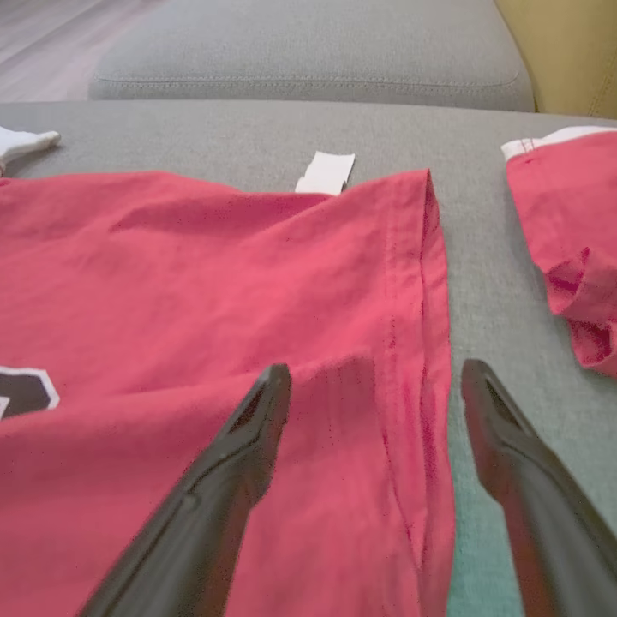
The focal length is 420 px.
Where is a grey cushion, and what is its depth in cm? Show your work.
Pixel: (420, 52)
Endpoints: (114, 44), (519, 55)
Span in the image = sqrt((519 - 114)^2 + (55 - 44)^2) = 405 px
Real span ≈ 49.9 cm
Distance = focal length * real span / span in the image = 420 * 49.9 / 405 = 51.7 cm
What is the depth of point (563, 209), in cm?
18.7
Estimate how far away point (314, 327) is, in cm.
16.9
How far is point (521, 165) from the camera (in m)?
0.232
